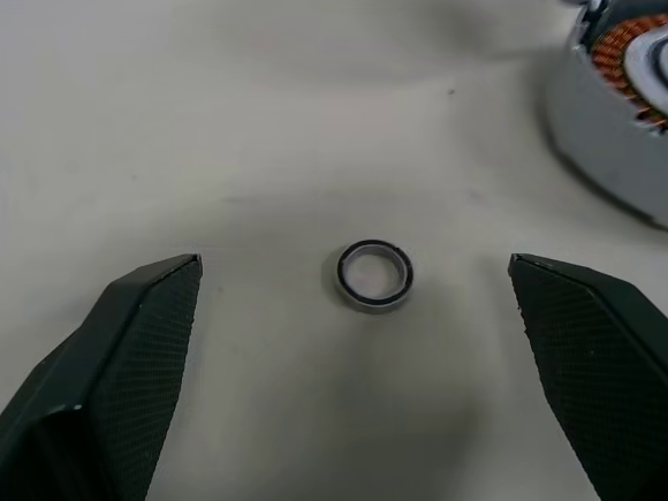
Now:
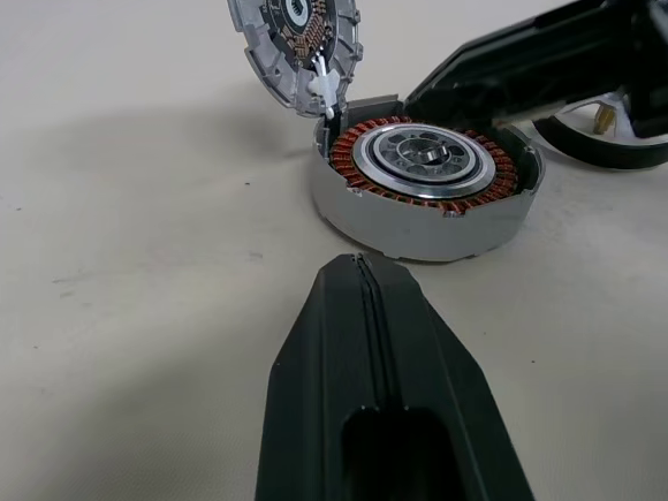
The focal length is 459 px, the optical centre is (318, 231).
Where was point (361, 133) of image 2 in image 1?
[632, 36]
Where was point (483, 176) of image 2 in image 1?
out of view
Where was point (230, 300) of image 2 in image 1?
[446, 256]
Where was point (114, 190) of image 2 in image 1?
[289, 83]
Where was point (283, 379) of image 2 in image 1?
on the gripper
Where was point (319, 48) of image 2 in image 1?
out of view
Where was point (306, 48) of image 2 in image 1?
out of view
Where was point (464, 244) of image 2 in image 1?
out of view
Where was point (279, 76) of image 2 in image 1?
out of view
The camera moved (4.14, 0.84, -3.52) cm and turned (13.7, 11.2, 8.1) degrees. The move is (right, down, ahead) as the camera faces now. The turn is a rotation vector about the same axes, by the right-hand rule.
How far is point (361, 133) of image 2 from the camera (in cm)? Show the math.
Match in image 1: (632, 36)
Lens distortion: small
Corrected for the turn = (632, 36) rotated by (-13.7, -11.2, -8.1) degrees = (480, 139)
Parallax in x = 480 - 361 = 119 px
Pixels from centre = 480 - 318 = 162 px
Depth = (focal length * move right - pixels from centre * move ahead) / parallax = (459 * 4.14 - 162 * (-3.52)) / 119 = (1900.26 - (-570.24)) / 119 = 2470.5 / 119 = 20.8 cm
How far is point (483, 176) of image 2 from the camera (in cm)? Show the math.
Match in image 1: out of view, so can't triangulate
Depth by eye ≈ 17.8 cm
